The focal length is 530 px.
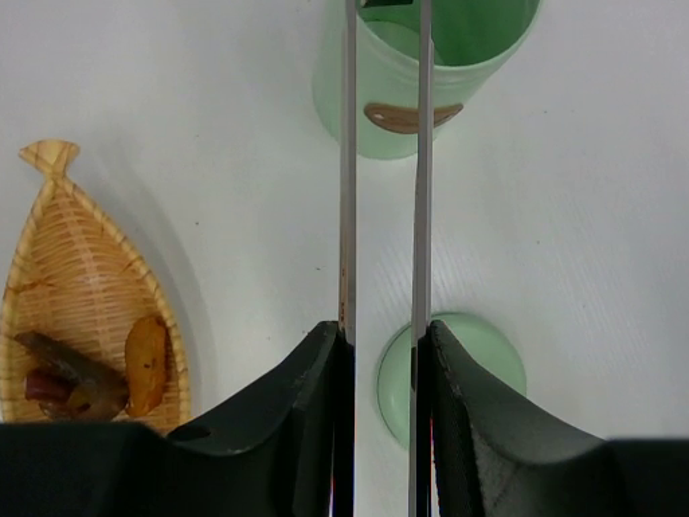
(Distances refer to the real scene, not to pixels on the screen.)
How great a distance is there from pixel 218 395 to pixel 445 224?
0.203 m

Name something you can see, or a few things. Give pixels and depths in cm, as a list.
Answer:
- woven tray (61, 253): 33.8 cm

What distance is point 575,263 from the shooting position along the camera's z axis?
40.1cm

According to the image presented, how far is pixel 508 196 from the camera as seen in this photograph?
399 mm

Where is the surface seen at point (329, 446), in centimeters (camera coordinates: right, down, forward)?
(-0.3, 4.0, 11.1)

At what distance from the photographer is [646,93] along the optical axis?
1.378ft

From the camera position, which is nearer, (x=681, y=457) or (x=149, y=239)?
(x=681, y=457)

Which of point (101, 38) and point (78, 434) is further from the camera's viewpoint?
point (101, 38)

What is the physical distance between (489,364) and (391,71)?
0.212 metres

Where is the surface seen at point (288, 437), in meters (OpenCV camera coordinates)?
(-0.008, 0.025, 0.072)

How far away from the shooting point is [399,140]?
1.119 ft

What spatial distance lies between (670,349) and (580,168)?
164 mm

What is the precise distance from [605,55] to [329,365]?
420mm

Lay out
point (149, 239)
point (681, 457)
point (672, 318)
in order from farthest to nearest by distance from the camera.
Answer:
point (672, 318) > point (149, 239) > point (681, 457)

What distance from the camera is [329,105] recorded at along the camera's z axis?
0.355 m

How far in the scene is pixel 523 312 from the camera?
15.47 inches

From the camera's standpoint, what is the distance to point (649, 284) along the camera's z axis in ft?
1.334

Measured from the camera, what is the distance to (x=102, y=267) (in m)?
0.349
